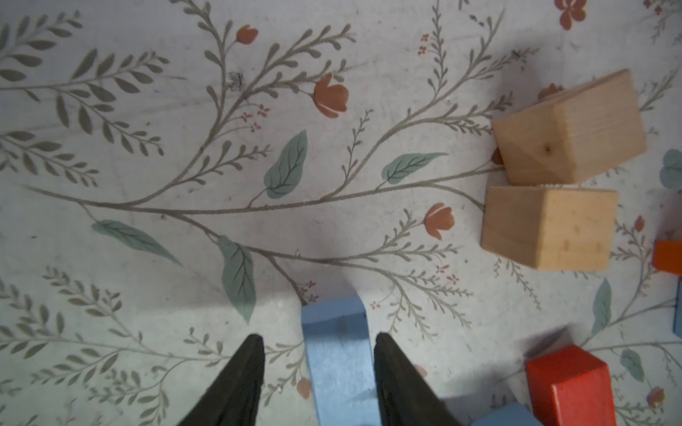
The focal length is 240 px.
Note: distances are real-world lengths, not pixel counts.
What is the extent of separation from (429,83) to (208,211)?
0.395 ft

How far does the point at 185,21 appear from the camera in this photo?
0.344ft

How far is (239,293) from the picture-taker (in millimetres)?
119

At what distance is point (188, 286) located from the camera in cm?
11.7

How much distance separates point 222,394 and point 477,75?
0.514ft

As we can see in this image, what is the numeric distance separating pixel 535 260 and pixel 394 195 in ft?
0.202

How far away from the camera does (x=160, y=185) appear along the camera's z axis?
0.365 feet

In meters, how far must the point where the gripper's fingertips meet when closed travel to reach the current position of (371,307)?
0.037

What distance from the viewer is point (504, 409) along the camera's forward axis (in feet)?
0.429

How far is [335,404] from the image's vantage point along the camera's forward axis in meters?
0.107

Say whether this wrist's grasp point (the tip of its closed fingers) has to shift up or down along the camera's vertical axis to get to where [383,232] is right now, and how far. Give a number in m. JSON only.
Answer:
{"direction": "up", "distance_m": 0.040}

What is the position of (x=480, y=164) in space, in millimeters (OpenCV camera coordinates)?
(78, -22, 119)

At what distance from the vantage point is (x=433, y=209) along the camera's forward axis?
0.121 metres

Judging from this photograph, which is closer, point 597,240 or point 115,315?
point 597,240

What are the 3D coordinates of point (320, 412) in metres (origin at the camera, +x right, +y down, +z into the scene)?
(-0.002, 0.085, 0.107)

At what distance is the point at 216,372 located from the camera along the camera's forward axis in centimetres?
12.2

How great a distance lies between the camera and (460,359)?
130mm

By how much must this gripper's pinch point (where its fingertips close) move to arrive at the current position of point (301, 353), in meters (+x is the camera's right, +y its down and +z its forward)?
(-0.012, 0.019, 0.028)

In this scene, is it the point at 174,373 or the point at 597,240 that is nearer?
the point at 597,240

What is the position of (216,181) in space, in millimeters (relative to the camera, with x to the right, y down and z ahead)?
(-50, -13, 113)

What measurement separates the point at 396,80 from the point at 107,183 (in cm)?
14.2

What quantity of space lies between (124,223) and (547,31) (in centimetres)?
22.0

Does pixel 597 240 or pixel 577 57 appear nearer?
pixel 597 240

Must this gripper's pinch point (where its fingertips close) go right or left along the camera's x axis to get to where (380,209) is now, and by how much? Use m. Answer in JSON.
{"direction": "right", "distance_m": 0.028}

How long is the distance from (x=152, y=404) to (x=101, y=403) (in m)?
0.025
